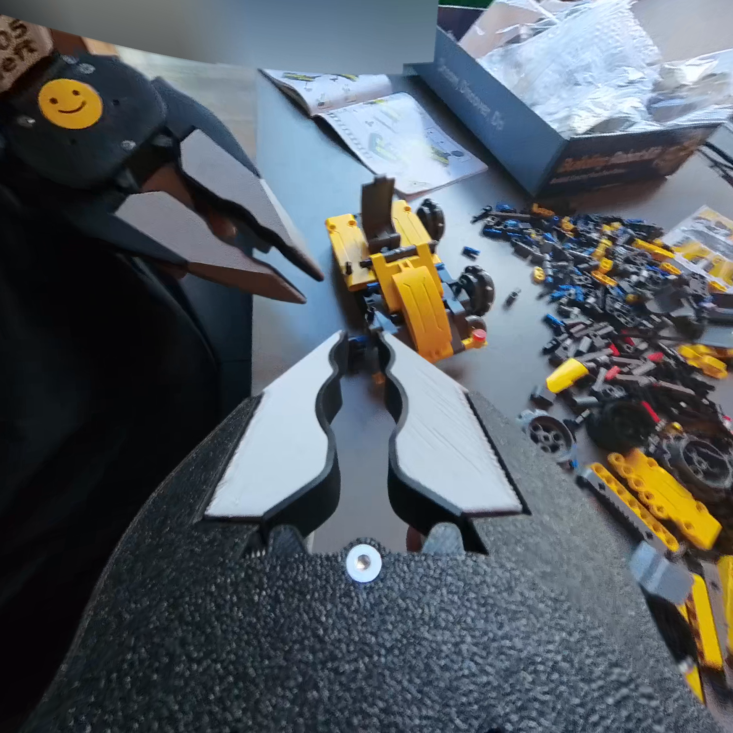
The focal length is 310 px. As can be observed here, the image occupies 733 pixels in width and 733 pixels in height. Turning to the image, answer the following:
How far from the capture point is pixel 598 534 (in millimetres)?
60

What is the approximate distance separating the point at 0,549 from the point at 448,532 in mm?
207

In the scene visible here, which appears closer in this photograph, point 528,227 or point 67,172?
point 67,172

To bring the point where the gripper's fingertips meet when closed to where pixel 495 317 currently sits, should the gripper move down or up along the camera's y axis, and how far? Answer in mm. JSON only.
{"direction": "up", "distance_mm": 26}

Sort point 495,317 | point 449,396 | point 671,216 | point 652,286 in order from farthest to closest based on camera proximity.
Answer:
point 671,216
point 652,286
point 495,317
point 449,396

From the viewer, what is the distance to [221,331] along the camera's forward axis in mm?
308

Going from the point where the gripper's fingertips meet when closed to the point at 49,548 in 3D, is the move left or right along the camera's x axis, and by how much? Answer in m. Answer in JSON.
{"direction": "left", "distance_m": 0.164}

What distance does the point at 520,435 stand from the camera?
3.24 inches

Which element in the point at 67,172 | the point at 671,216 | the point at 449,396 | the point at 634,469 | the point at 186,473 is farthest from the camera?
the point at 671,216

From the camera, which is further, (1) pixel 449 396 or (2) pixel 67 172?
(2) pixel 67 172

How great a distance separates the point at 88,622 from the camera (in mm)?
49

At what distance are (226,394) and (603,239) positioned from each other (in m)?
0.394

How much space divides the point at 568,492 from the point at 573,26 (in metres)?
0.493

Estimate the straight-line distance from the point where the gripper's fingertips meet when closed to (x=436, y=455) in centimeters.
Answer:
8.7

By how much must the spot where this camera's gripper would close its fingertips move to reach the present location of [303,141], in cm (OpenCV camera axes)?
(-7.1, -24.3, 19.8)

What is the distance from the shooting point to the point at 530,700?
3.8 centimetres

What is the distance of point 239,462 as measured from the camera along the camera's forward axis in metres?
0.074

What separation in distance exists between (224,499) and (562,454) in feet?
0.650

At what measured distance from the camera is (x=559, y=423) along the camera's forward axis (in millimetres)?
196

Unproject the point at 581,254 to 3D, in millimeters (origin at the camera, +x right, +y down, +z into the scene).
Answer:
(198, -103, 283)

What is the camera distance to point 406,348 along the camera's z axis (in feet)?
0.396

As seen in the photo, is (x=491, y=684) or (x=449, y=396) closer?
(x=491, y=684)

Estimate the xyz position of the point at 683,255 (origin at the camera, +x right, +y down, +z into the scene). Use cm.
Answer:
(32.3, -11.3, 31.3)

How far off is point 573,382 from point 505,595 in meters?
0.225

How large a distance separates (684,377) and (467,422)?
0.253 meters

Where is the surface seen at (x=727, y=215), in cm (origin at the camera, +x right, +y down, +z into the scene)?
(41.8, -17.5, 35.6)

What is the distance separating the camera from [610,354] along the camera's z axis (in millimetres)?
242
